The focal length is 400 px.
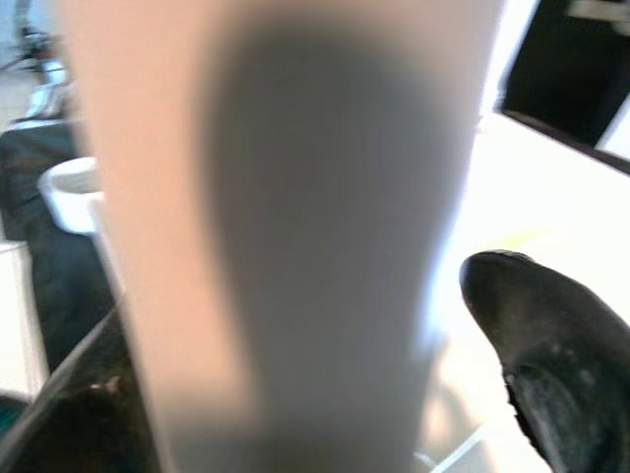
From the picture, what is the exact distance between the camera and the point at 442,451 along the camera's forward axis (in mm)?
193

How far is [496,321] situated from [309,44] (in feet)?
0.27

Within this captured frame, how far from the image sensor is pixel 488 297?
85 millimetres

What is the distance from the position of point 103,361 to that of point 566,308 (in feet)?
0.25

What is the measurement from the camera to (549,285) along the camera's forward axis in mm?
72

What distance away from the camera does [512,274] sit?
79 millimetres

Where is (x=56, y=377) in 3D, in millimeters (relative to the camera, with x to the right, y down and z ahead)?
(-42, 24, 65)

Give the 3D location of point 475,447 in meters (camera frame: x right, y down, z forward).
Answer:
(0.082, 0.109, 0.199)

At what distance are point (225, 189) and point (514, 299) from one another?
0.07 metres

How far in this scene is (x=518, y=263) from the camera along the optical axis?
0.08 m

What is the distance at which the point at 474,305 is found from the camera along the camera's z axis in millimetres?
91

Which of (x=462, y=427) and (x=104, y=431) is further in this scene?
(x=462, y=427)

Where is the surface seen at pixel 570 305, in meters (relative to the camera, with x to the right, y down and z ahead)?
(0.044, 0.013, 0.067)

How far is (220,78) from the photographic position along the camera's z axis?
113mm

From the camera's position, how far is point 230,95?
4.41 inches

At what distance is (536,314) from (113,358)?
74mm

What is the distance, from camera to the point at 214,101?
0.377 ft

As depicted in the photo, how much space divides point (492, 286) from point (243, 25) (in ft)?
0.30
